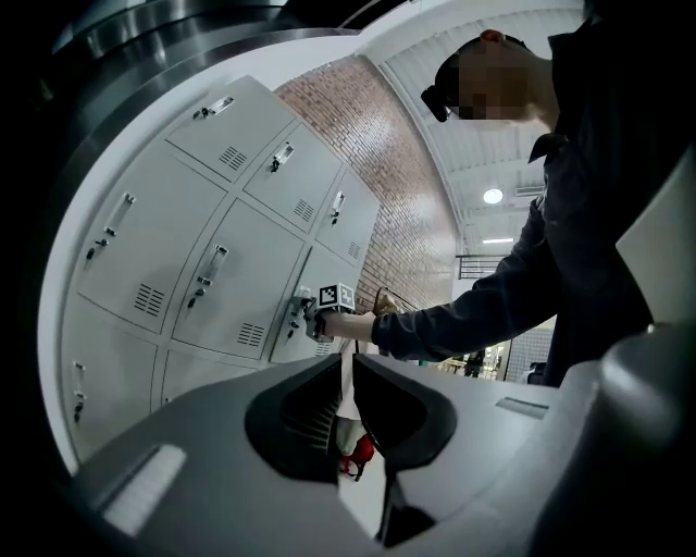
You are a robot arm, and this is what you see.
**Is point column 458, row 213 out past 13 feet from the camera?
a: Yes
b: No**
a

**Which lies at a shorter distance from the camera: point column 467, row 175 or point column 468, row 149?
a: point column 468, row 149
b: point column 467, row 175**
a

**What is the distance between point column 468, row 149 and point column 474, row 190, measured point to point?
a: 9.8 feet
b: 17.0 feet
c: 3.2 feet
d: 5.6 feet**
d

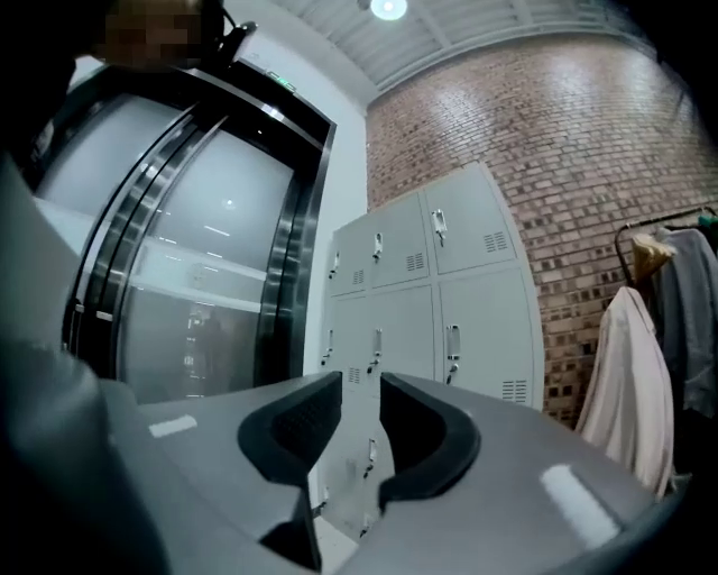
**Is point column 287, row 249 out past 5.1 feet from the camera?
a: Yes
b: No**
b

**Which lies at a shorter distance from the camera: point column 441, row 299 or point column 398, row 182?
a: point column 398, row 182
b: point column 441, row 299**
b

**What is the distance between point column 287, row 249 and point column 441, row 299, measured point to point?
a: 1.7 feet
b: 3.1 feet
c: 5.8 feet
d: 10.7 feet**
b

